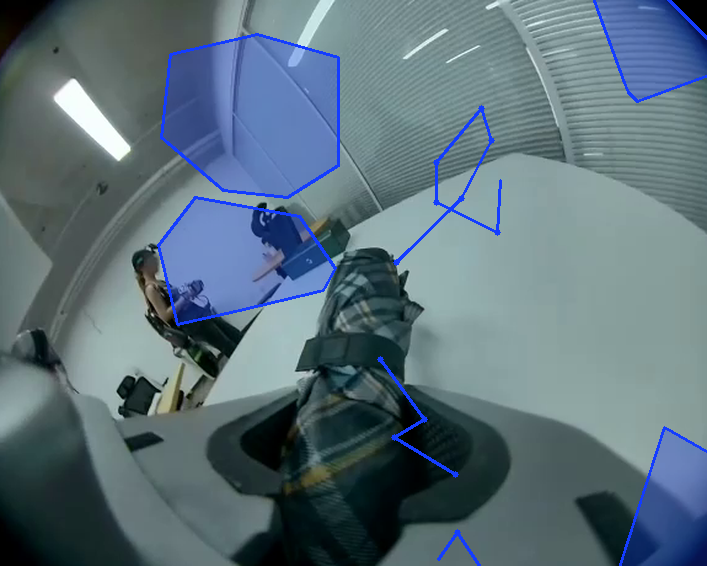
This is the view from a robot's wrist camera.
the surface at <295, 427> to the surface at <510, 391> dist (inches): 6
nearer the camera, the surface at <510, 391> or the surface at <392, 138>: surface at <510, 391>
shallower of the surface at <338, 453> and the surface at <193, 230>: surface at <338, 453>
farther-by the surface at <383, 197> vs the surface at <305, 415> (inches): 42
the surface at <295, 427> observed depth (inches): 3
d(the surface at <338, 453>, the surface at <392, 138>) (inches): 42
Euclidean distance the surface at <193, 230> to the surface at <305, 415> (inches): 130
